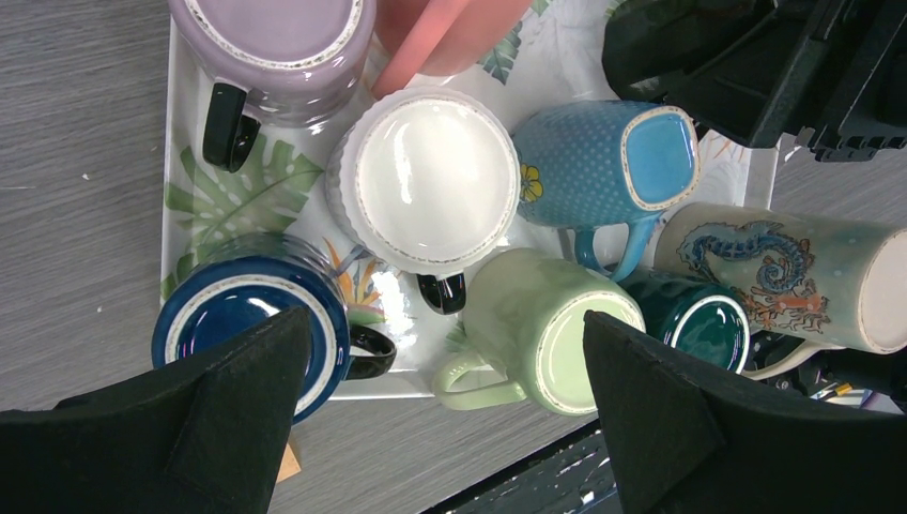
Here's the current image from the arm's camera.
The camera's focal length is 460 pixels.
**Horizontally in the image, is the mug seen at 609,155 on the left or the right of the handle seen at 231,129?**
Right.

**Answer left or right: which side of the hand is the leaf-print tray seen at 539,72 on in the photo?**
Right.

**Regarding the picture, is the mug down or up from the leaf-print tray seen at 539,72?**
Down.

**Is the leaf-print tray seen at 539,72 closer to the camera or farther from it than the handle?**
Farther.

